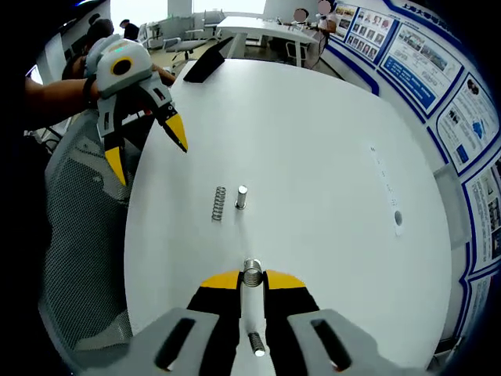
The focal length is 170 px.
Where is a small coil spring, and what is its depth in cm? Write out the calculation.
Pixel: (220, 197)
Opposite edges: (216, 220), (221, 186)
Apparent span = sqrt((221 - 216)**2 + (220 - 186)**2) = 34 px
True span ~ 5.6 cm
Distance = focal length * true span / apparent span = 170 * 5.6 / 34 = 28.0 cm
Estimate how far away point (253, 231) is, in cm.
24.6
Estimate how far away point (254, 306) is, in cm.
19.8
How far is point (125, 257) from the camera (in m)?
0.195
